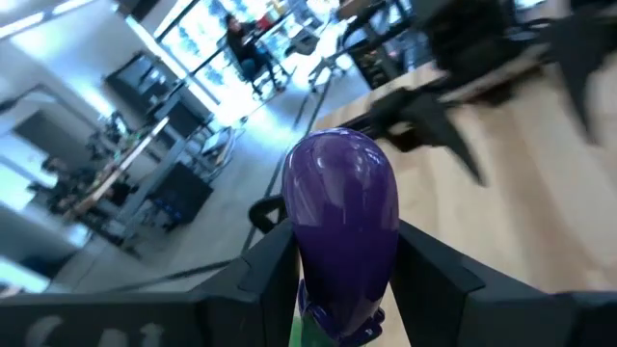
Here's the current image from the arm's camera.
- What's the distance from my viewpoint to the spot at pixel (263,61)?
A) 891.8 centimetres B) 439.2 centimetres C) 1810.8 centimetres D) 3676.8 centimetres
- B
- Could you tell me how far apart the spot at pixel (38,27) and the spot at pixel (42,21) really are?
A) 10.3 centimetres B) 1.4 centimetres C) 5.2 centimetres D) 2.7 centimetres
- A
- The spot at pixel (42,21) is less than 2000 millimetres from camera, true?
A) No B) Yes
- A
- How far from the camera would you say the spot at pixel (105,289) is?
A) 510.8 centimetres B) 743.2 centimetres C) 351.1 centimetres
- C
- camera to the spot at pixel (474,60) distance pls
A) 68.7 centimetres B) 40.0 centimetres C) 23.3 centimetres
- C
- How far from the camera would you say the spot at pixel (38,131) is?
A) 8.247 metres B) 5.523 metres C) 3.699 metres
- C
